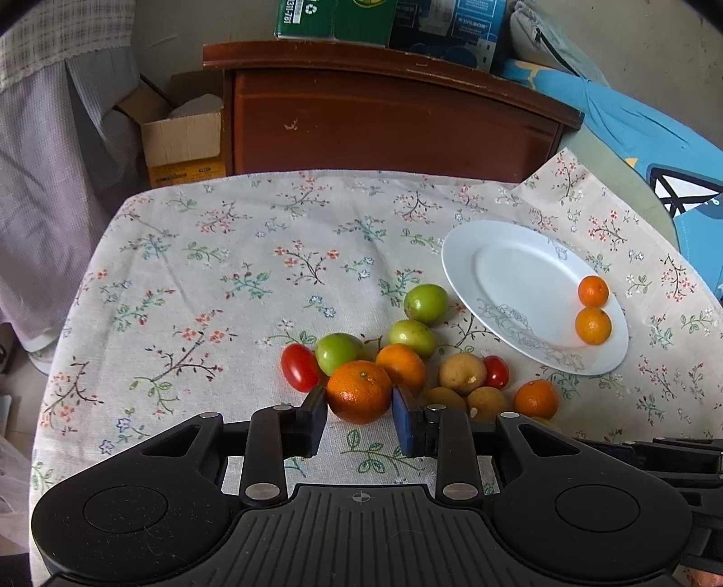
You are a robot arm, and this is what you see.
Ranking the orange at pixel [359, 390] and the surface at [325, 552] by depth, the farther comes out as the orange at pixel [359, 390].
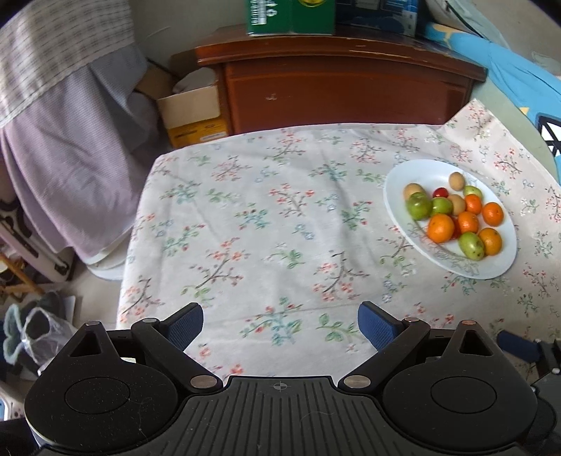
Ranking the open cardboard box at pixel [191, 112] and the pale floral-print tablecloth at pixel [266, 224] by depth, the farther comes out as the open cardboard box.
